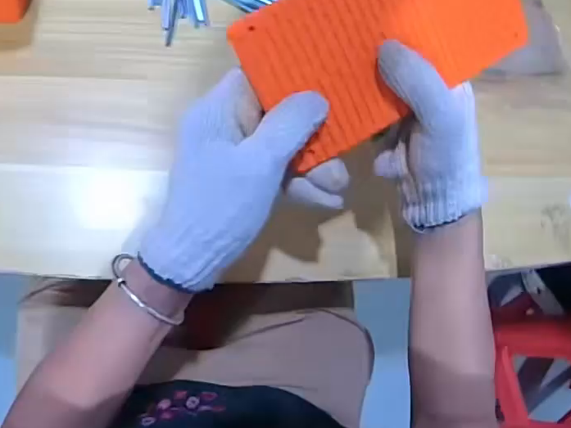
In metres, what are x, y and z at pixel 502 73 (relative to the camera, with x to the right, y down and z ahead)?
(0.247, -0.148, 0.516)

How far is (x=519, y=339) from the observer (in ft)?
3.54

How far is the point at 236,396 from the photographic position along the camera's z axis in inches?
18.46

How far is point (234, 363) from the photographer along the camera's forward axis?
0.51m

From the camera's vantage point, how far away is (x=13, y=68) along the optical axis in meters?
0.38

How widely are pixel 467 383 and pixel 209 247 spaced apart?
22.6 centimetres

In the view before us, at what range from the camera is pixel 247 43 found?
26.9 cm

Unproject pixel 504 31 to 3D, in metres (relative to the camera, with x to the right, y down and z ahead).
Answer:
(0.152, -0.118, 0.306)

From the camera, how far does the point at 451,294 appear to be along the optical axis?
357mm

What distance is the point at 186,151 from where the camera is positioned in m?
0.27

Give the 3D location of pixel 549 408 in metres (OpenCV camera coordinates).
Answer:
(0.720, 0.542, 1.167)

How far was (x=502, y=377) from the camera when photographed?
1.08 m

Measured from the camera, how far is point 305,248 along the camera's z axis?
1.402ft
